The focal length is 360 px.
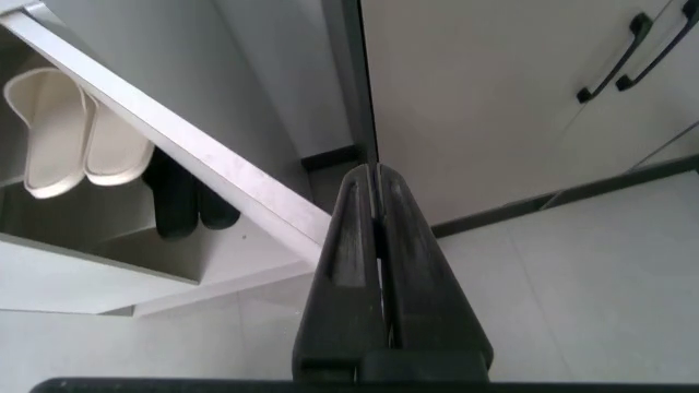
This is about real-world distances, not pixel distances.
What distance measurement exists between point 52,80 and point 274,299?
739 millimetres

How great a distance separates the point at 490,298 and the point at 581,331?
23.0cm

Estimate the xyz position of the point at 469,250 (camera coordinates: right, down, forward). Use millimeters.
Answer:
(333, 150, 967)

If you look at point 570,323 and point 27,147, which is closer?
point 27,147

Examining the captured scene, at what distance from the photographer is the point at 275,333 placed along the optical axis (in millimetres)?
985

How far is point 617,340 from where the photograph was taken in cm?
87.3

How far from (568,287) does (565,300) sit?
0.035 m

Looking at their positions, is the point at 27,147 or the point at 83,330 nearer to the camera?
the point at 27,147

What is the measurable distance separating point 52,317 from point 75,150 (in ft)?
2.977

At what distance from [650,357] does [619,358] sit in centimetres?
7.2

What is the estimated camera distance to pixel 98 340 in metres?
1.014

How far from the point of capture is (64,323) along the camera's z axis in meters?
1.016

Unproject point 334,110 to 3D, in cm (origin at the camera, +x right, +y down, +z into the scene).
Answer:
(-2.9, -21.1, 89.2)

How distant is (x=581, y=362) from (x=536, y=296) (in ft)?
0.594

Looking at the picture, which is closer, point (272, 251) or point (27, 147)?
point (27, 147)

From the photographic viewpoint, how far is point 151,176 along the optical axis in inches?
25.45

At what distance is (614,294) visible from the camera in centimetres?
90.1

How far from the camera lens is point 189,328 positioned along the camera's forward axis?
1.000 m

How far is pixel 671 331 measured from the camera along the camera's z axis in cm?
87.3

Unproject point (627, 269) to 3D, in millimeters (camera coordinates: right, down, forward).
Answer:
(730, 192, 914)

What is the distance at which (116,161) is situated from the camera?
40.9 cm
